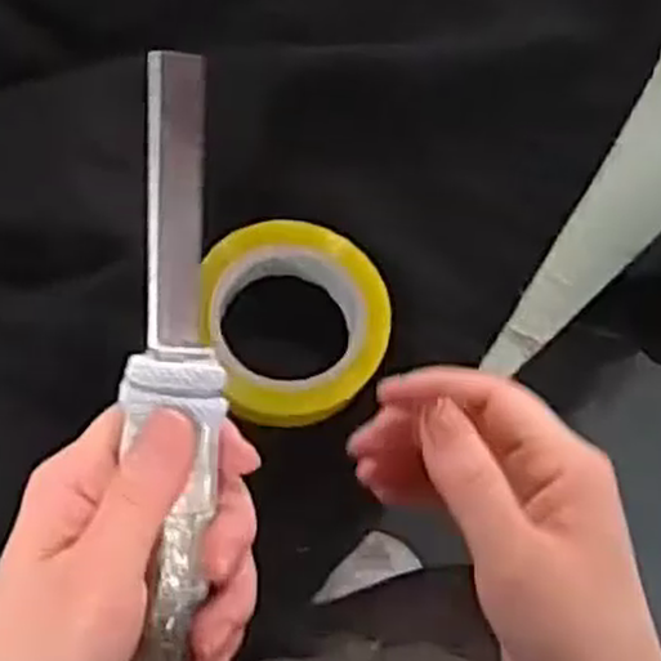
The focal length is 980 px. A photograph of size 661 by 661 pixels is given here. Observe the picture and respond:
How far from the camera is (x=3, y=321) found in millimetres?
540

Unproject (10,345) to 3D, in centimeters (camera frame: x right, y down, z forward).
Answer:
(-17.9, 0.9, 54.1)

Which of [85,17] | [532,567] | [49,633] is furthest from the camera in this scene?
[85,17]

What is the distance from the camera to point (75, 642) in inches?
10.73

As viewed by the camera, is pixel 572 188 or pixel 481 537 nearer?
pixel 481 537

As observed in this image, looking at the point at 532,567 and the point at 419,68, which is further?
the point at 419,68

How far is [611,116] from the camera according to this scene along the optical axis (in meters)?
0.619

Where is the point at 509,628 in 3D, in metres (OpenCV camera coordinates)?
(0.055, 0.092, 0.307)

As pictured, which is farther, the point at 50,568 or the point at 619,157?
the point at 619,157

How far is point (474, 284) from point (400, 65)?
0.455ft

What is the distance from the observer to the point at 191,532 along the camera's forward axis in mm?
297

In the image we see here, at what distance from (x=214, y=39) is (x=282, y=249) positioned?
14.4cm

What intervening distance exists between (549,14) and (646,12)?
0.192 ft

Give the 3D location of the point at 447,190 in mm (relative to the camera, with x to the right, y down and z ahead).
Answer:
(70, -84, 597)

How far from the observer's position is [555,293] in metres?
0.594

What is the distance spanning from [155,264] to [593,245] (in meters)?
0.382

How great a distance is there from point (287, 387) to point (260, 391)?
15 millimetres

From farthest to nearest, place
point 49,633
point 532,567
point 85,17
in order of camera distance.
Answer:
point 85,17
point 532,567
point 49,633

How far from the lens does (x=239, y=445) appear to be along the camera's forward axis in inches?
11.91

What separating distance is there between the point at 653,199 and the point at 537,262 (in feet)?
0.270

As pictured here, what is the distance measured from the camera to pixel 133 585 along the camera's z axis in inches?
11.03

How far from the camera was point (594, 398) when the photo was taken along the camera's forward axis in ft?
4.604

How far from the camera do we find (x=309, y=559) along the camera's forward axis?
0.582m
